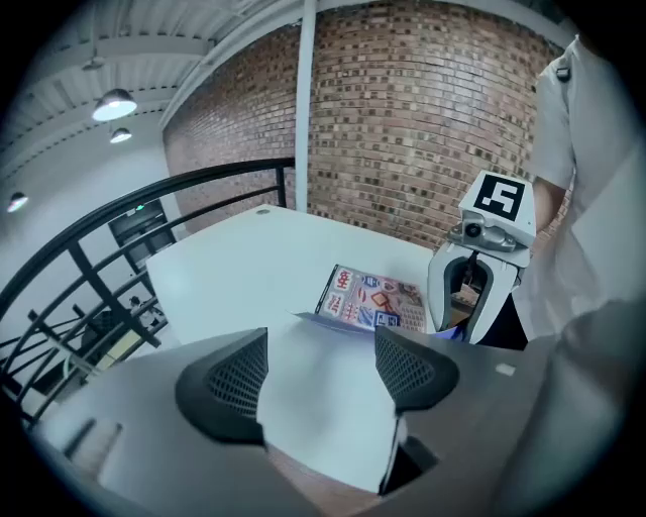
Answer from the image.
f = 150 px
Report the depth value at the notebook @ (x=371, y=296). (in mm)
292 millimeters
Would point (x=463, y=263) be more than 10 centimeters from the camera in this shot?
yes
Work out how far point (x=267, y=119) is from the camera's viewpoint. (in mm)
1149 millimeters
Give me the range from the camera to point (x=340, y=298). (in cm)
29.0 centimeters
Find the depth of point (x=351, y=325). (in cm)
25.2 centimeters
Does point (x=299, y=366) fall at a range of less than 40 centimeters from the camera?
yes
